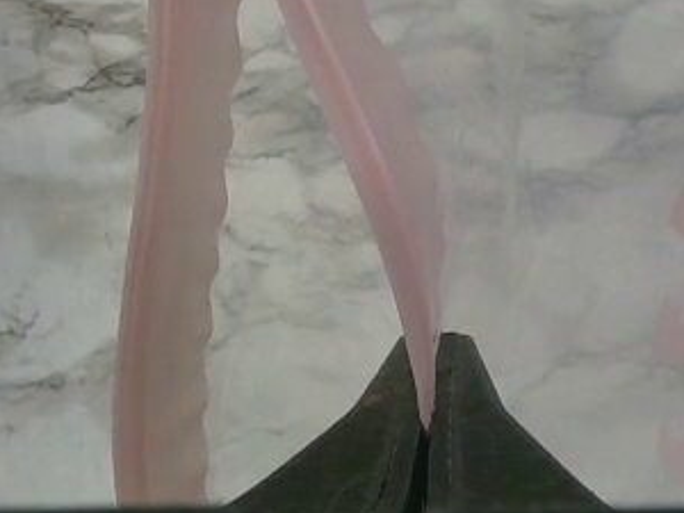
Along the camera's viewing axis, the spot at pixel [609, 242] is 15in out.
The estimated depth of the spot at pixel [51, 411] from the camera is 16in.
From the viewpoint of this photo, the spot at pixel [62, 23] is 16in away.
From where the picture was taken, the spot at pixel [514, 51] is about 15in away.
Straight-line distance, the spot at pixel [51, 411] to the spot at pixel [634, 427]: 10in.
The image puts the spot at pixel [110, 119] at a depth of 16in.
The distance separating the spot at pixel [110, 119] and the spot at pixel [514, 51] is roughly 7in.
